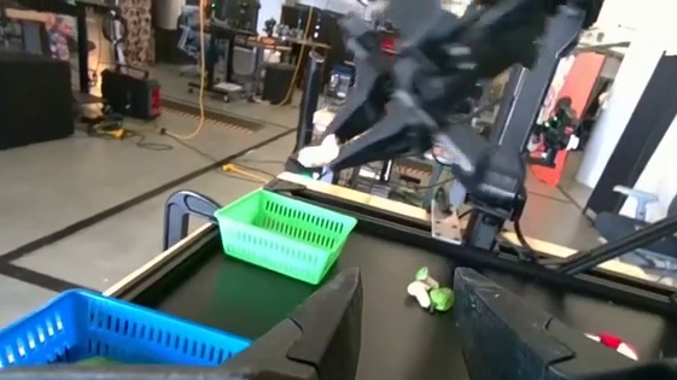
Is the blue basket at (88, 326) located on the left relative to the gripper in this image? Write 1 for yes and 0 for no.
1

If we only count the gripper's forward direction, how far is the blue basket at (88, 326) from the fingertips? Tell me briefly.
Looking down the gripper's axis, the fingertips are behind the blue basket at (88, 326) by 0.159m.

